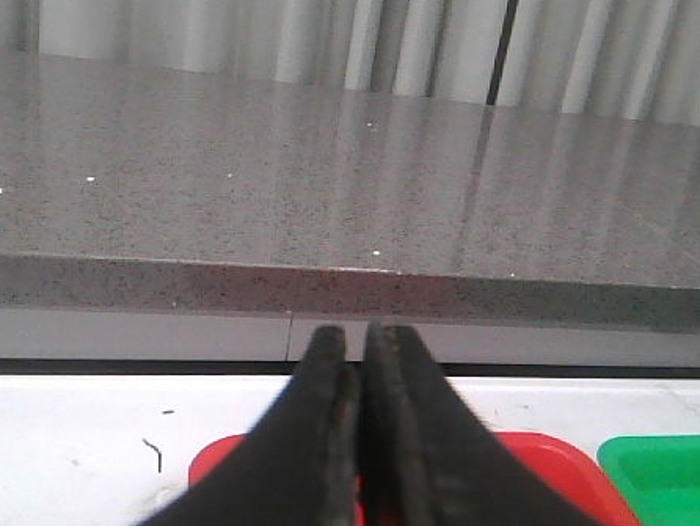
Operator: So how far is the surface at [570, 295] from the surface at [325, 321], in millimetres? A rough figure will do.
Robot: Around 203 mm, point to point.
Operator: What depth would a depth sensor at the camera report for the surface at [350, 261], in millimetres? A rough figure will do.
Robot: About 603 mm.
Operator: Tell which is farther away: the surface at [570, 295] or the surface at [573, 36].
Robot: The surface at [573, 36] is the farther one.
Operator: Need to know the nearer one: the surface at [325, 321] or the surface at [579, 241].
Robot: It looks like the surface at [325, 321] is nearer.
Operator: What distance separates the surface at [573, 36] from the surface at [350, 261], in millimetres? A rough figure will do.
Robot: It comes to 850 mm.
Operator: How much distance separates the camera from the surface at [655, 55], in millimetres? A rough figure will do.
Robot: Close to 1289 mm.
Operator: Can you estimate how far the surface at [579, 241] is from the surface at [655, 55], in millimetres? A rough figure will do.
Robot: The distance is about 726 mm.
Operator: How far from the camera would you say the surface at [189, 495] is, in millimetres? A rough figure will do.
Robot: It's 75 mm away.
